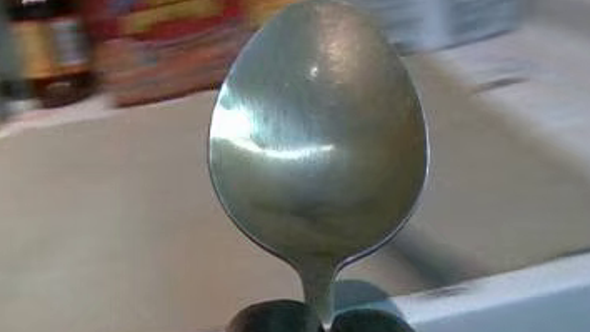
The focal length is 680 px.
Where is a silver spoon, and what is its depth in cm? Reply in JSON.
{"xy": [317, 127], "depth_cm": 13.2}
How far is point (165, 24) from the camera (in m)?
0.507
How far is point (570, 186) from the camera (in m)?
0.281
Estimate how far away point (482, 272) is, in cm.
23.0
